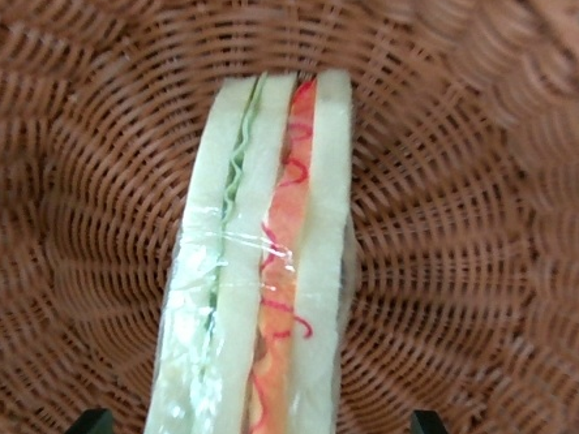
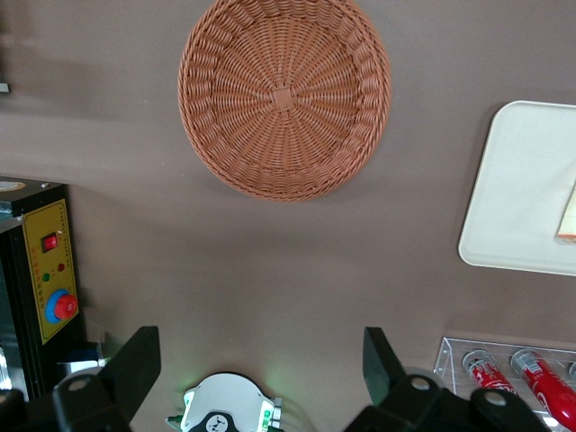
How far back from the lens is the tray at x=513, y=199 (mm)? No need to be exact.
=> 553 mm
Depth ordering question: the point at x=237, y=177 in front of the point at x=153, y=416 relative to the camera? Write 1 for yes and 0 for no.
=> 1
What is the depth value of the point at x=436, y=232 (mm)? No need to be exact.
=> 581 mm
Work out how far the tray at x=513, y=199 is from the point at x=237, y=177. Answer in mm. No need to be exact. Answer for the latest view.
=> 439 mm
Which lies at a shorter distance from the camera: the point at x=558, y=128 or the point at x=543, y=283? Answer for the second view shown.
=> the point at x=558, y=128
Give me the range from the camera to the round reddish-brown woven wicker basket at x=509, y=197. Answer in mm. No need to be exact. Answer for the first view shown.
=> 194 mm
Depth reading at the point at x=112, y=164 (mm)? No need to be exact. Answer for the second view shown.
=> 580 mm
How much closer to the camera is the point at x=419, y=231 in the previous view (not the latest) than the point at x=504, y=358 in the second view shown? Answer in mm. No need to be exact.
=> 445 mm
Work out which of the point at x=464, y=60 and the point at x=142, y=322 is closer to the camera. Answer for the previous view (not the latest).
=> the point at x=464, y=60
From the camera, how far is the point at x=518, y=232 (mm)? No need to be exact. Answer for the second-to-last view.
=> 198 mm
